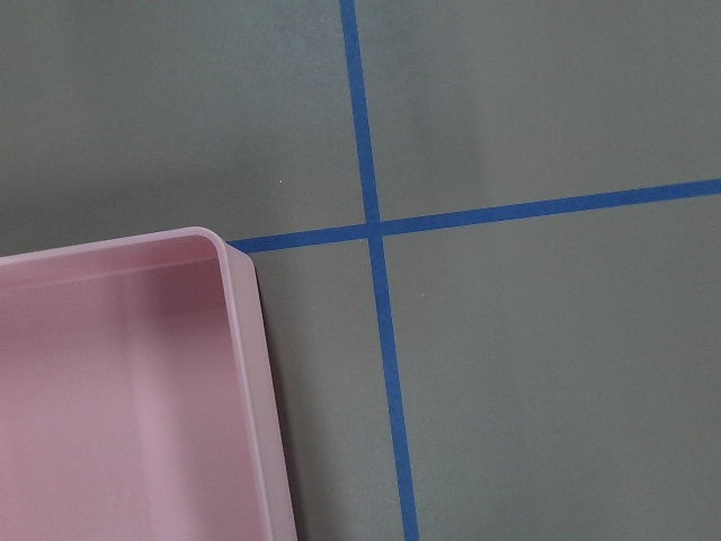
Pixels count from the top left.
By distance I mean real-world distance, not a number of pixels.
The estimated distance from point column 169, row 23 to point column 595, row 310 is 35.8 cm.
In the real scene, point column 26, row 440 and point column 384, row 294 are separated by 27.0 cm, point to point.
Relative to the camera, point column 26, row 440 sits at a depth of 36.2 cm.
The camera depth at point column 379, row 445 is 36.3 cm.
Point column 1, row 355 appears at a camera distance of 36.3 cm.
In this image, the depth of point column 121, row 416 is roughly 36.2 cm.
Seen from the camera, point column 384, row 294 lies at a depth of 36.3 cm.
